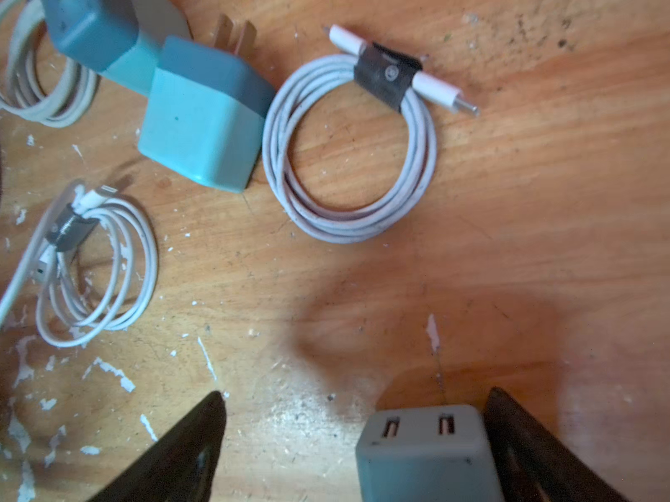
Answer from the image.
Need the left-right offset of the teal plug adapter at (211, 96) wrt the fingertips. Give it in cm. 5.4 to the left
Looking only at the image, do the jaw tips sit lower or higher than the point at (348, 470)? higher
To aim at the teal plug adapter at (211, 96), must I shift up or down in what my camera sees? up
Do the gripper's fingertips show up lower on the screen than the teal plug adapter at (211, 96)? yes
